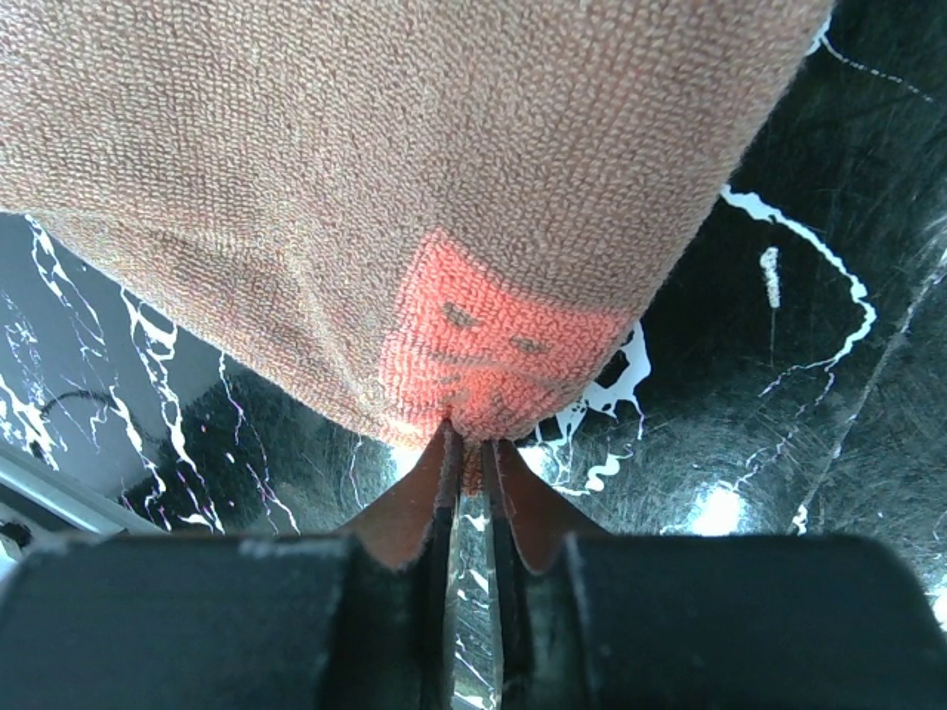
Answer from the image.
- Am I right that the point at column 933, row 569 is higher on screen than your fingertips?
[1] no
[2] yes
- [1] no
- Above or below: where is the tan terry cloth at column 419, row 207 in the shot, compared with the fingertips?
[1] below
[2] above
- [2] above
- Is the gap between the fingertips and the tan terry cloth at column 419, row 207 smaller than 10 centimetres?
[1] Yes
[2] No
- [1] Yes
